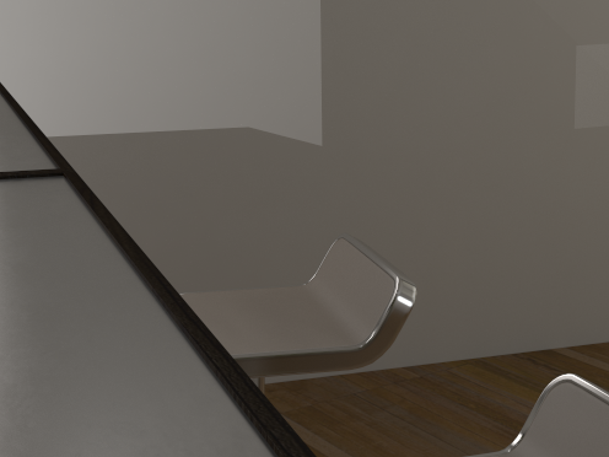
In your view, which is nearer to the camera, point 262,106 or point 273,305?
point 273,305

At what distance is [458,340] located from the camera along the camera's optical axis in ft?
13.0

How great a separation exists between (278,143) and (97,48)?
0.67 meters

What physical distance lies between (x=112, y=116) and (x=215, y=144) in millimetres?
350

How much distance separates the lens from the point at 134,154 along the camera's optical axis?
3.41 meters

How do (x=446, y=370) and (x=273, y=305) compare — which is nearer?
(x=273, y=305)

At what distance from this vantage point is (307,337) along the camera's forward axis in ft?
6.41

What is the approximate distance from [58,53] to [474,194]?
1.53 meters

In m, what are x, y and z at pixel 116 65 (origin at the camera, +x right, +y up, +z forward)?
(-0.58, 0.50, 3.33)

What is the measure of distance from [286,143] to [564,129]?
3.45 feet

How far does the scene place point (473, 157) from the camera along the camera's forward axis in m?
3.83

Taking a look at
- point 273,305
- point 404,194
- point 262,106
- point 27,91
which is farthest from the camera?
point 404,194

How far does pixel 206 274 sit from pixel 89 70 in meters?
0.77

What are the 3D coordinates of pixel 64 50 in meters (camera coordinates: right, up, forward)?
(-0.73, 0.54, 3.27)

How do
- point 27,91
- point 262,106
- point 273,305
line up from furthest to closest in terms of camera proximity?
point 262,106
point 27,91
point 273,305

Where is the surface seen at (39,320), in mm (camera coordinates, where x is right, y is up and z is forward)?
(-194, -67, 798)

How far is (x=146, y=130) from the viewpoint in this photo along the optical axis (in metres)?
3.41

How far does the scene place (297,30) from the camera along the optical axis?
3.51m

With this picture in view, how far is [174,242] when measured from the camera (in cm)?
352

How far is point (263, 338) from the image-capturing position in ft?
6.38

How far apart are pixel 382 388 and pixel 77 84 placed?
4.69 feet

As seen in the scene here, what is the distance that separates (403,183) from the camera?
3759 mm

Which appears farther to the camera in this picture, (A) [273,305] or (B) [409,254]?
(B) [409,254]
